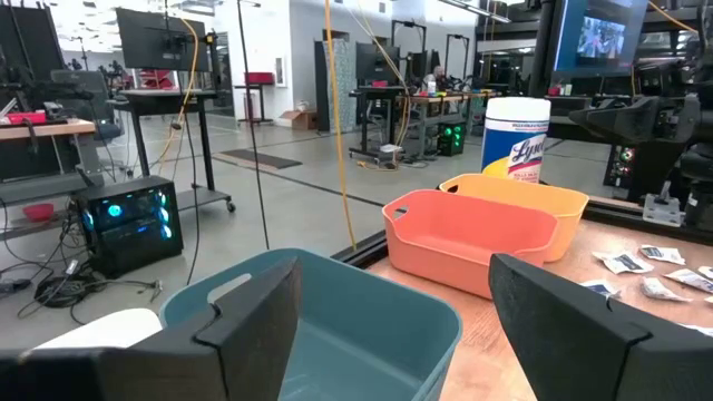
Prompt: How far from the teal bin @ column 334, row 323 is pixel column 315, row 115? (Unit: meters) Tell me briefly.
Response: Roughly 5.12 metres in a straight line.

Prompt: Can you measure pixel column 30, row 303 to pixel column 516, row 224? (Unit: meters) Answer in a sentence.
Response: That's roughly 2.08 metres.

Prompt: When you look at this photo, can you tell me which of the two, the teal bin @ column 334, row 323 or pixel column 100, row 257, is positioned farther away from the camera that took it? Answer in a sentence.
Response: The more distant is pixel column 100, row 257.

Prompt: Can you tell how far pixel column 315, row 115 is from the camera? (Unit: meters) Answer in a sentence.
Response: The depth is 5.23 metres.

